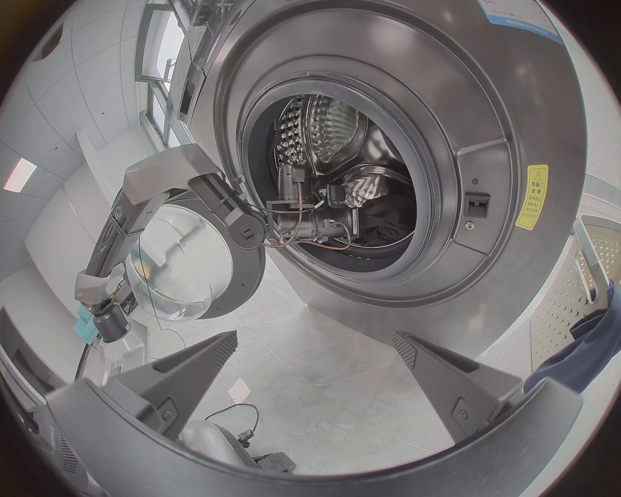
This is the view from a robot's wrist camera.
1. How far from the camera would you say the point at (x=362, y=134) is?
about 14.2 inches
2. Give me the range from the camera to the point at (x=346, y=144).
about 16.4 inches
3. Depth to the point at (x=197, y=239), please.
about 12.9 inches
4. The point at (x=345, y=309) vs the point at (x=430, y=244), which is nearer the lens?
the point at (x=430, y=244)
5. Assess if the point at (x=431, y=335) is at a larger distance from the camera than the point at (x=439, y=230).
yep
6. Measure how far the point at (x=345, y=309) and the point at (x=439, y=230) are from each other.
about 13.3 inches
